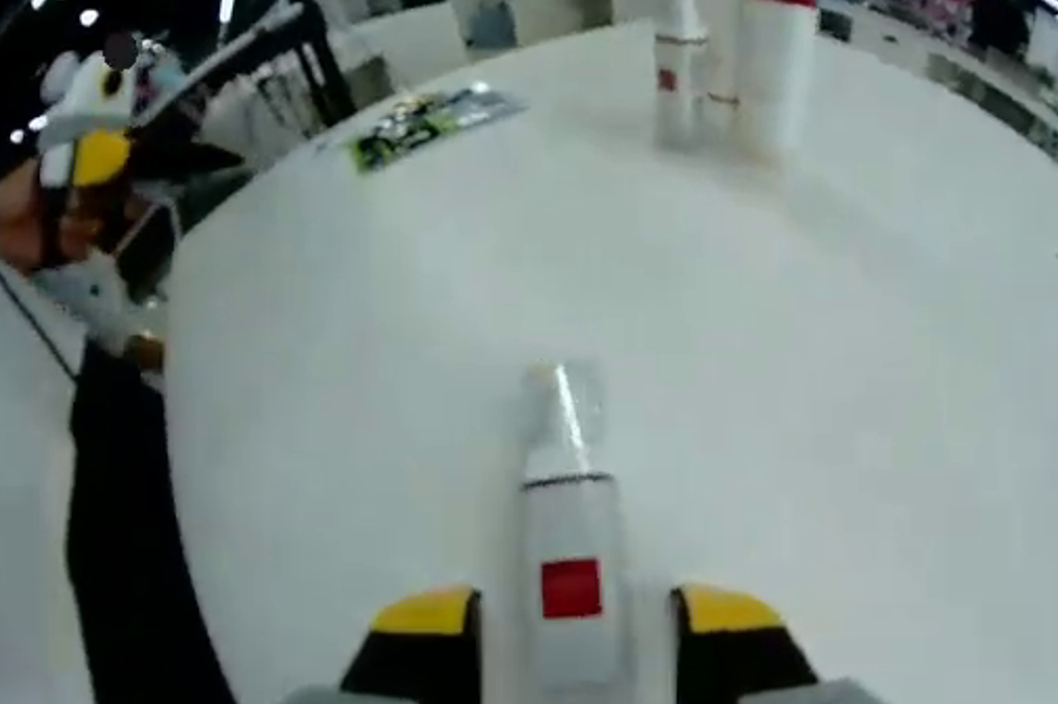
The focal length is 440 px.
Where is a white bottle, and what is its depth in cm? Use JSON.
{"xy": [572, 591], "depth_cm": 9.6}
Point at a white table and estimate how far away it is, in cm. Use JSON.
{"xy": [912, 382], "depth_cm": 15.2}
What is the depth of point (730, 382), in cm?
16.2
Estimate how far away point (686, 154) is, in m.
0.258
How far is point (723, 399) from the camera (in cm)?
15.8
